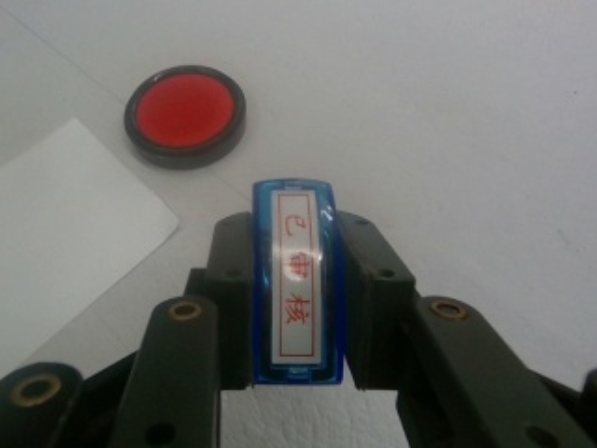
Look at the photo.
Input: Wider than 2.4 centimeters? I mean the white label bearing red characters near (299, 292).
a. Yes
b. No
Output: b
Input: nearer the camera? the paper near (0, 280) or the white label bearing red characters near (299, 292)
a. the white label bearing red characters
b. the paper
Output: a
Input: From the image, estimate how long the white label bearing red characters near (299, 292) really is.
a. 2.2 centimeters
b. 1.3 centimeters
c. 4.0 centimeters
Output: c
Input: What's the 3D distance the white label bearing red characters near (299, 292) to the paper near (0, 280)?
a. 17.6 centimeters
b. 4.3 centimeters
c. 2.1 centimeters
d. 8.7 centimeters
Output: a
